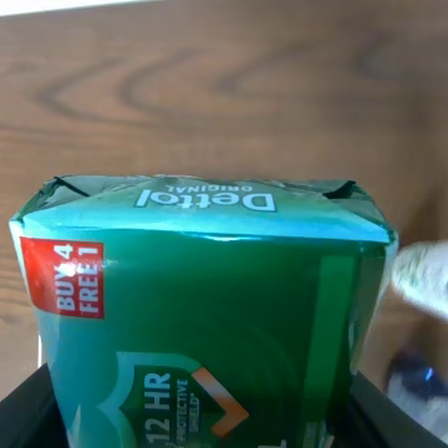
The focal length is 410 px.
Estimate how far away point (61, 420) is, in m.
0.066
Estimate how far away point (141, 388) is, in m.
0.061
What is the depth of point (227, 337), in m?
0.058
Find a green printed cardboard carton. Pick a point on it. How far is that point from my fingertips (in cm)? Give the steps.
Where the fingertips would meet: pixel (199, 370), depth ~ 9.5 cm
Green printed cardboard carton: pixel (205, 281), depth ~ 5.5 cm
Forward = object depth - fingertip depth = 5.5 - 9.5 = -4.0 cm
Right of the fingertips ~ 0.1 cm
Down from the fingertips ~ -2.7 cm
Total distance = sqrt(forward**2 + right**2 + down**2) = sqrt((-4.0)**2 + 0.1**2 + (-2.7)**2) = 4.8 cm
